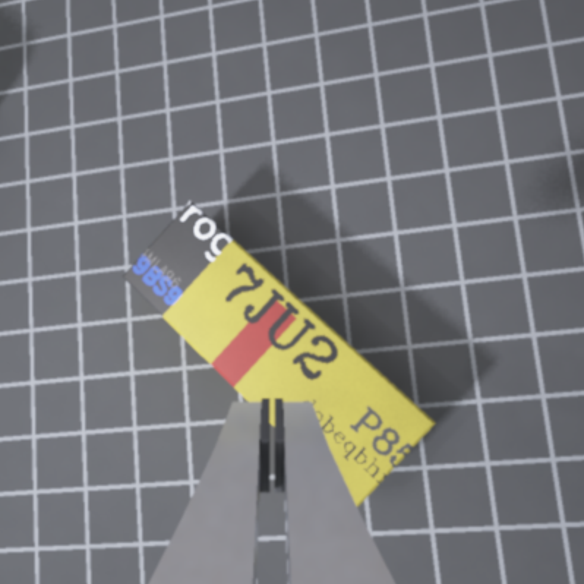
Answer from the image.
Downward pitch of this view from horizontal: 78 degrees
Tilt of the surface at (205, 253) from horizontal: 0 degrees
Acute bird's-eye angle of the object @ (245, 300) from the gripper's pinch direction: 43 degrees
